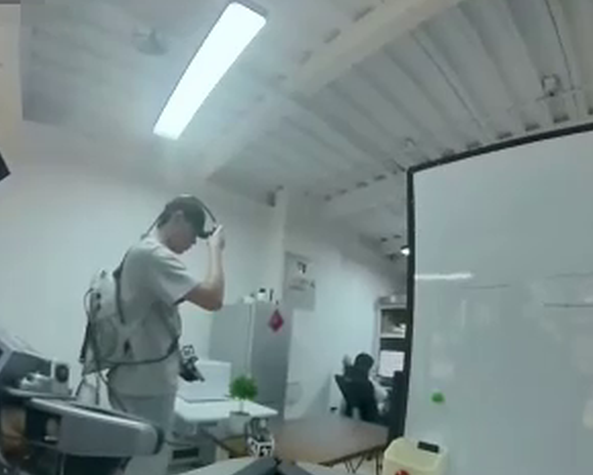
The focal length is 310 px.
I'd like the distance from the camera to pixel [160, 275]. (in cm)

106.9cm

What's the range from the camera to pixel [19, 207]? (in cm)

202.7cm

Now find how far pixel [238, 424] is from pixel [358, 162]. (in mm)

2693mm

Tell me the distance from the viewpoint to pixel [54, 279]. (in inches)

82.1in

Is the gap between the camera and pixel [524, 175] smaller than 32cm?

No

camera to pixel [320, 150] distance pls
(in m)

3.096m

